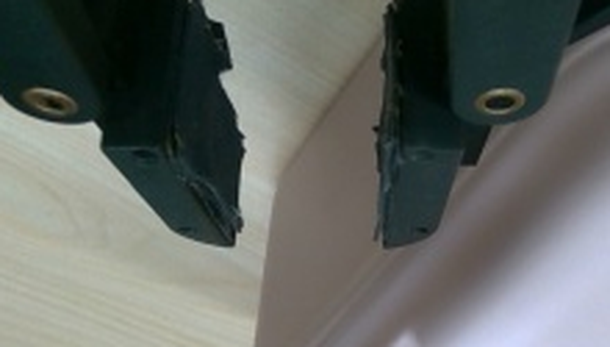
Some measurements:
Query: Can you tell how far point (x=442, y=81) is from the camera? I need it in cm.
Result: The camera is 8 centimetres from point (x=442, y=81).
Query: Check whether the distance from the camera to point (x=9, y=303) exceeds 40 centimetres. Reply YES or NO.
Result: NO
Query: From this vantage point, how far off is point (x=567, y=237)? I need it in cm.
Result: Approximately 10 centimetres.
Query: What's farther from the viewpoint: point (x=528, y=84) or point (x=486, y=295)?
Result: Point (x=486, y=295) lies farther out.
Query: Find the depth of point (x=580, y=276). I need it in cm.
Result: Roughly 10 centimetres from the viewpoint.
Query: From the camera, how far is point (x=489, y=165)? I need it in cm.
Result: I'd estimate 10 centimetres.
